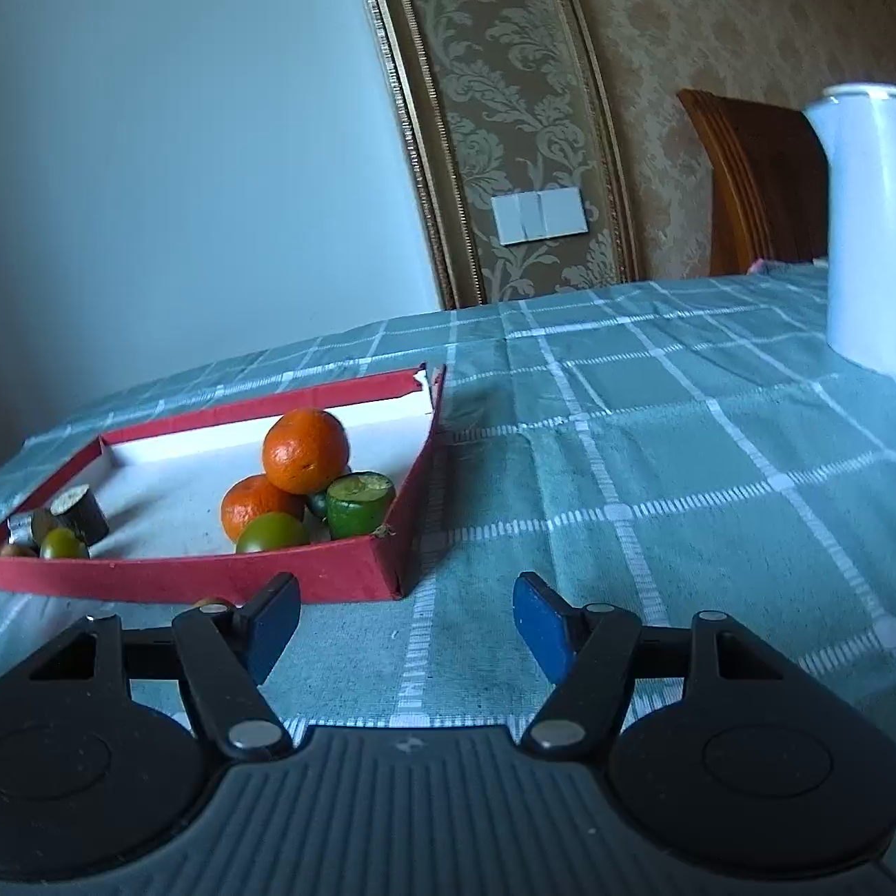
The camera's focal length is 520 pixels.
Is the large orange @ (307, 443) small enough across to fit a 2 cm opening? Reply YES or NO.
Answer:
NO.
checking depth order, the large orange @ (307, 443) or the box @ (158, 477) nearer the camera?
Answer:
The large orange.
